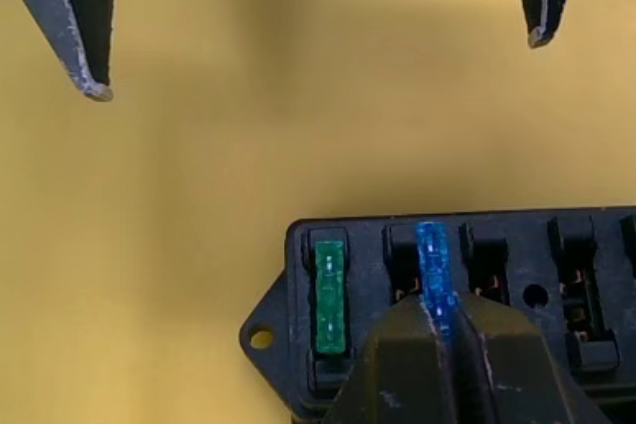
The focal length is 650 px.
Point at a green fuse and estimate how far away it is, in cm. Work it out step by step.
Location: (329, 255)
Edge pixels: (330, 240), (330, 354)
Apparent size = 354 - 240 = 114 px
True size ≈ 2.1 cm
Distance = focal length · true size / apparent size = 650 · 2.1 / 114 = 12.0 cm
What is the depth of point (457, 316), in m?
0.095
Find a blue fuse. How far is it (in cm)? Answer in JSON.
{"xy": [433, 242], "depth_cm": 10.7}
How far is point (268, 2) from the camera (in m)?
0.164
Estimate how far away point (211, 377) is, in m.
0.130
